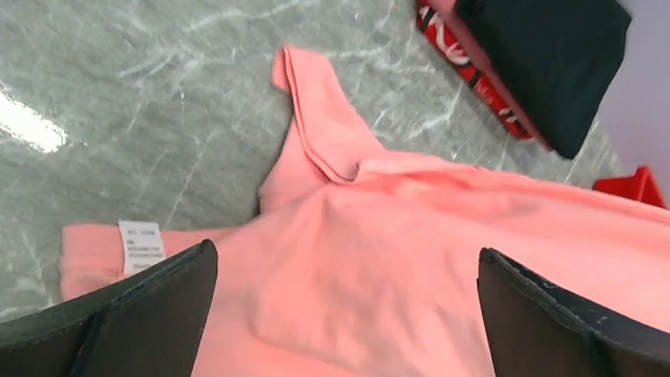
Operator: Is the gripper going to be short of the pink cloth located at x=346, y=310 even after moving 10 cm in the direction it points?
Robot: no
